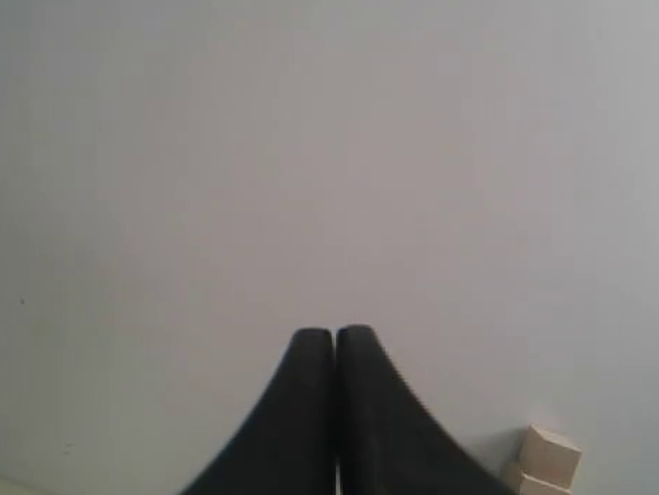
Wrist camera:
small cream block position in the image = [544, 468]
